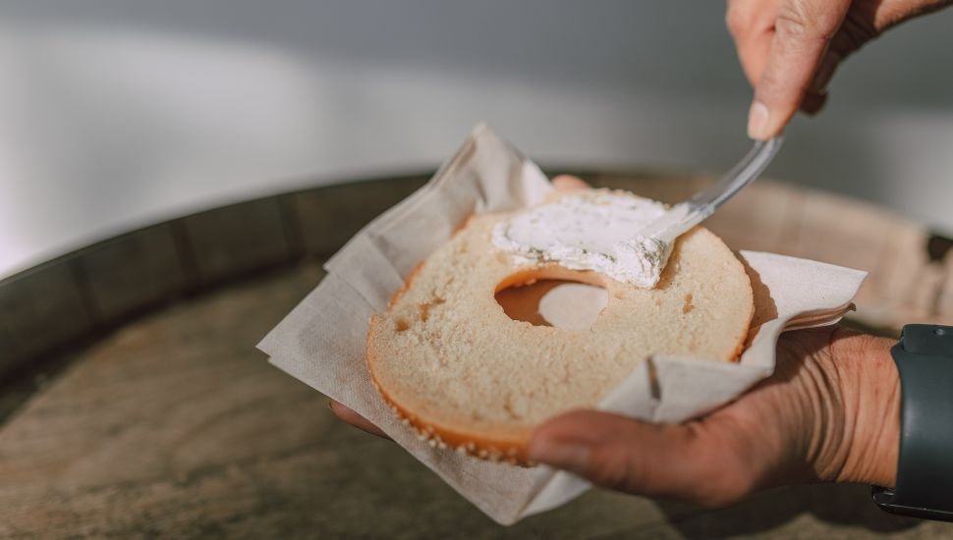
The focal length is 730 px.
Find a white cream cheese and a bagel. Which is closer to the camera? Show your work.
White cream cheese: at (589, 235), depth ≈ 22.4 cm
Bagel: at (540, 363), depth ≈ 19.0 cm
Comparison: 19.0 < 22.4
Answer: bagel
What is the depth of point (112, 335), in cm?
30.7
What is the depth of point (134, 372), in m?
0.29
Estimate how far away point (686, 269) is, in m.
0.21
